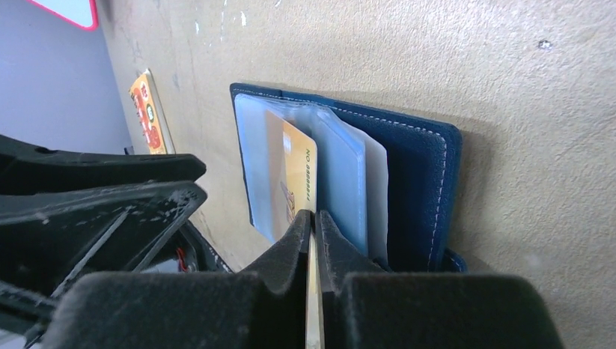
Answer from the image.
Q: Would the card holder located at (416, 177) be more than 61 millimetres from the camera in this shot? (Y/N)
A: Y.
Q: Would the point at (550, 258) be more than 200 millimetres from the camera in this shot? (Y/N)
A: N.
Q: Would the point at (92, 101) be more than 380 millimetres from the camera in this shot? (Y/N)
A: Y.
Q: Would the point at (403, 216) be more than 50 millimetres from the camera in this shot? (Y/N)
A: Y.
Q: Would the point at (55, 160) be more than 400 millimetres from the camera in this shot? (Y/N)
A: N.
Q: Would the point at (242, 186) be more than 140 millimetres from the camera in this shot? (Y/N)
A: Y.
